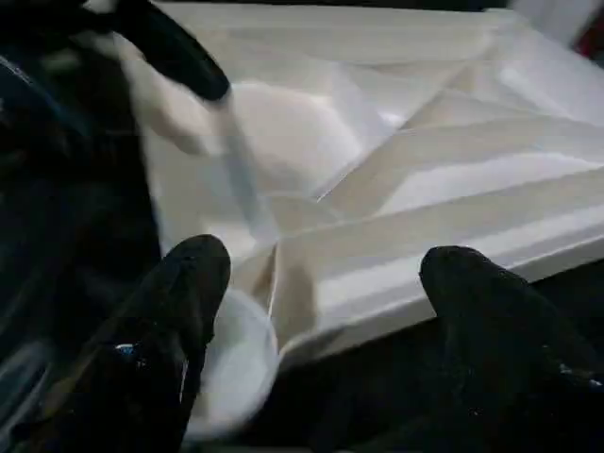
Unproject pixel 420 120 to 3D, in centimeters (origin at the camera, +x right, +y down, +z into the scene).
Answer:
(8.9, -8.2, 28.0)

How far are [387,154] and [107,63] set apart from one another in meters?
0.21

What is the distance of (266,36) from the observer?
30.8 centimetres

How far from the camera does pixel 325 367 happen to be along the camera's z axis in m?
0.16

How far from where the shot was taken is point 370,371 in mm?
160

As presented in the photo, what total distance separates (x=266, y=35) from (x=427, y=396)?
0.29 meters

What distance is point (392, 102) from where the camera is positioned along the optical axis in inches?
11.39

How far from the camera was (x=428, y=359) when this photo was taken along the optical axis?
0.544 feet

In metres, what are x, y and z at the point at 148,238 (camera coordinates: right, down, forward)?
(-0.074, 0.005, 0.176)

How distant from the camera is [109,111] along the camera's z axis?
9.09 inches

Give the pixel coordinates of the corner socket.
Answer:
(293, 127)

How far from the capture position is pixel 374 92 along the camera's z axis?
11.43 inches

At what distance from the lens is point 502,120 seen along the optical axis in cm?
29.4

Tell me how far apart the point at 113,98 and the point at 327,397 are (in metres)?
0.22
